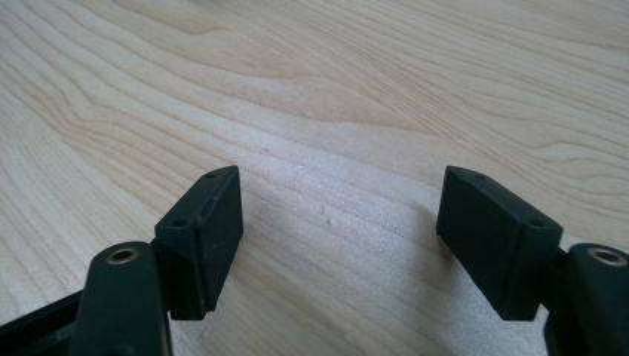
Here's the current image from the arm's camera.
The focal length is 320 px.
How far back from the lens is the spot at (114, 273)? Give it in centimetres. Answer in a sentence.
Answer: In this image, the depth of the spot at (114, 273) is roughly 5.2 cm.
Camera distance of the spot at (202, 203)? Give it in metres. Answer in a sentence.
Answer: From where the picture was taken, the spot at (202, 203) is about 0.067 m away.
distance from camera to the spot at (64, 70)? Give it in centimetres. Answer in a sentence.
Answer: From where the picture was taken, the spot at (64, 70) is about 14.1 cm away.
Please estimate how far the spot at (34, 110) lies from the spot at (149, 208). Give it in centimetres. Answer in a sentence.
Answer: The distance separating the spot at (34, 110) and the spot at (149, 208) is roughly 7.2 cm.
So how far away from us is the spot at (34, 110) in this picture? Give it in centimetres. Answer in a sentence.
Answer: The spot at (34, 110) is at a depth of 13.0 cm.
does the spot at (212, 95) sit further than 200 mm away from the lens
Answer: No
